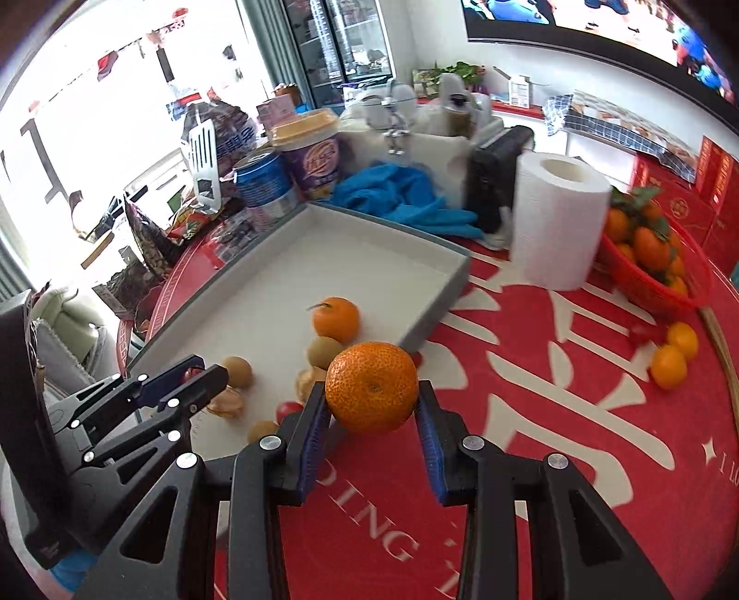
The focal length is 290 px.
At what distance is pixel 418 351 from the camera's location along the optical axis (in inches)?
8.10

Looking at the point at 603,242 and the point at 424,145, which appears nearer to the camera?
the point at 603,242

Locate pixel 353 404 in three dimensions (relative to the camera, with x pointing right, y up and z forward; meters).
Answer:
(-0.007, -0.032, 0.100)

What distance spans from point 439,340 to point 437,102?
222 mm

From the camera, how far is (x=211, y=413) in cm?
18.2

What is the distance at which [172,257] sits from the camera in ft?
1.337

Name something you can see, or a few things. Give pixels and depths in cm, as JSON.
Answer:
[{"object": "red tablecloth", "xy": [554, 416], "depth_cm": 15.2}, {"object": "mandarin", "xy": [372, 387], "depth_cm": 10.1}, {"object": "paper roll", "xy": [557, 222], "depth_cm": 16.9}]

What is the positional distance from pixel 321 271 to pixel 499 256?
17.6cm

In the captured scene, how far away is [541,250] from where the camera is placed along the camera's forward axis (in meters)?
0.196

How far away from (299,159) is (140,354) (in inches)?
10.72

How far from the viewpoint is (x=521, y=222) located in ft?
0.661

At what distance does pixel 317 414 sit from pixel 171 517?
0.062 metres

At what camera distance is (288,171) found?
0.286 metres

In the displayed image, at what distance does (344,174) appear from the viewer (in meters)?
0.321

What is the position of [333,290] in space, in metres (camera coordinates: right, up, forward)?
(-0.035, 0.023, 0.259)

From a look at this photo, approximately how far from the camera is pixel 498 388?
6.88 inches

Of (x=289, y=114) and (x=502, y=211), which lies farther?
(x=289, y=114)

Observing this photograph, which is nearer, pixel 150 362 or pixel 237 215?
pixel 150 362
